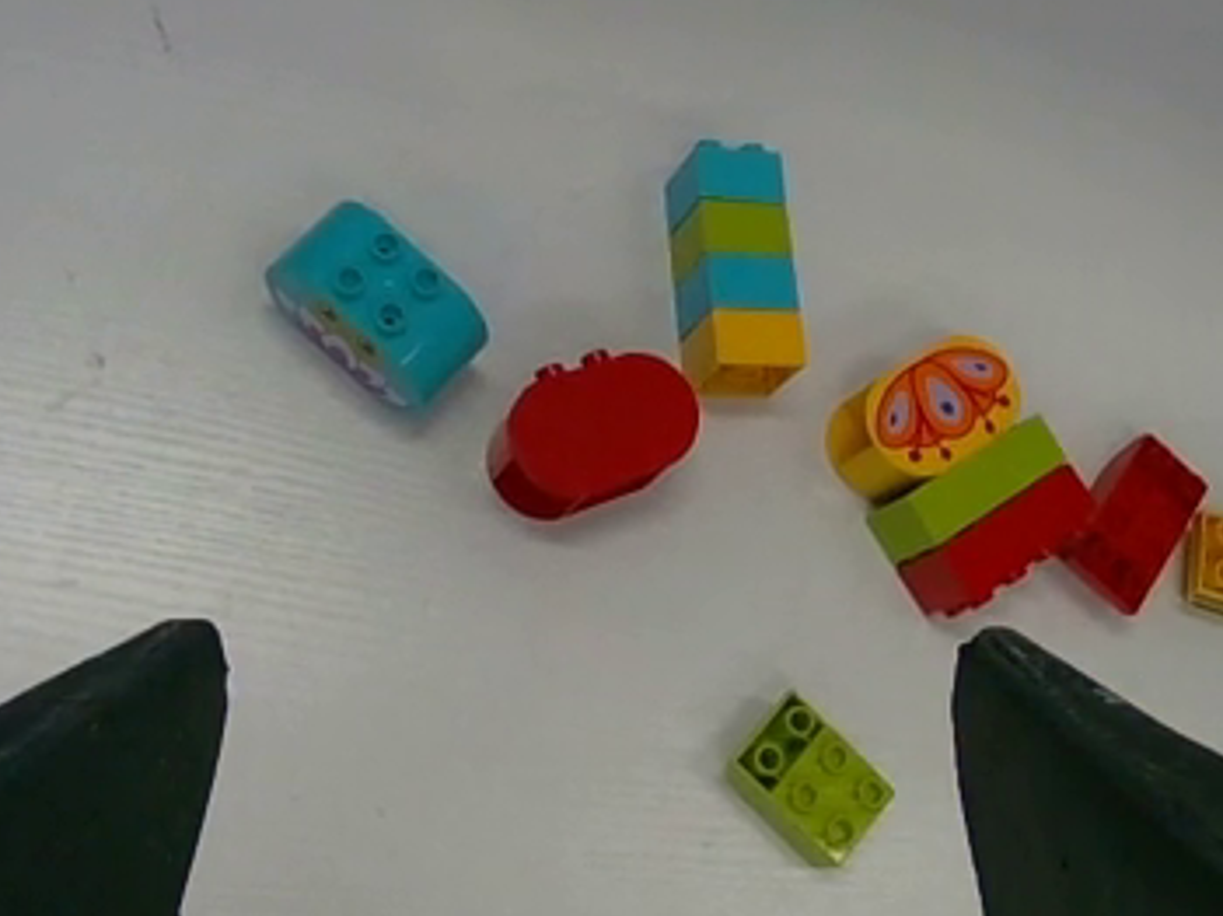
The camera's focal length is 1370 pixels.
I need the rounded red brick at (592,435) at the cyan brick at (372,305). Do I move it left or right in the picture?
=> Left
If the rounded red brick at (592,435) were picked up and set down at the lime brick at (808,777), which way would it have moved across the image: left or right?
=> Right
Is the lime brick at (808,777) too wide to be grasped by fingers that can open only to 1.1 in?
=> Yes
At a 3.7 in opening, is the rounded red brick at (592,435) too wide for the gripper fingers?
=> No
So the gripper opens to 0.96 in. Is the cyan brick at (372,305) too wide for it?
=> Yes
